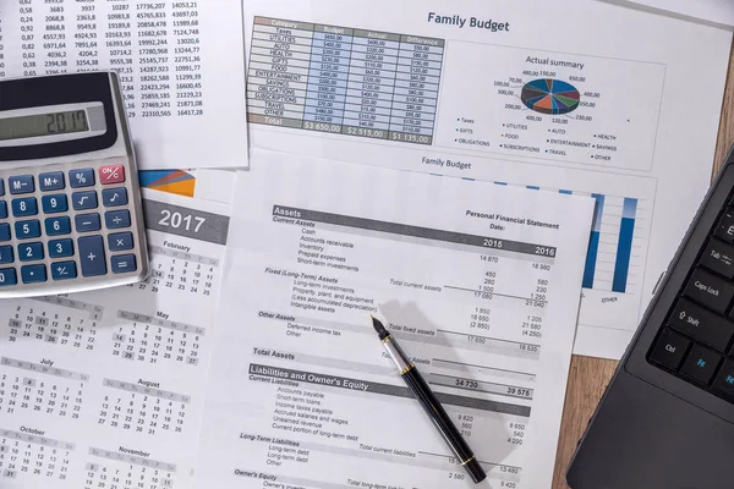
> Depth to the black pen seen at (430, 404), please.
63.0 centimeters
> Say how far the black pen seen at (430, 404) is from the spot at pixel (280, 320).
10.4 centimeters
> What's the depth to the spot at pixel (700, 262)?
59.6 centimeters
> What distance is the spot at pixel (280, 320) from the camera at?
64.3 centimeters
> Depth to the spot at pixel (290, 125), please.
64.5 centimeters
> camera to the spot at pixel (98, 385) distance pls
64.3 centimeters
